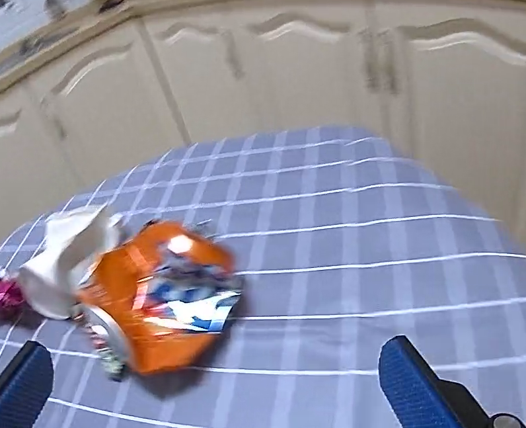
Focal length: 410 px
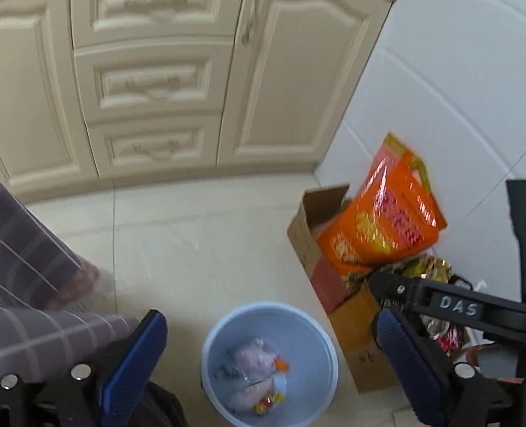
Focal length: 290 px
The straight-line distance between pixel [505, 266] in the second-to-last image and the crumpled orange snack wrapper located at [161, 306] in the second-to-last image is 22.2 cm.
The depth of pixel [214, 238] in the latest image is 88.7 cm.
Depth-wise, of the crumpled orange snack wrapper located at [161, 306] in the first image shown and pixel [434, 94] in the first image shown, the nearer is the crumpled orange snack wrapper located at [161, 306] in the first image shown.
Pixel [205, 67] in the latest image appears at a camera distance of 66.9 cm.
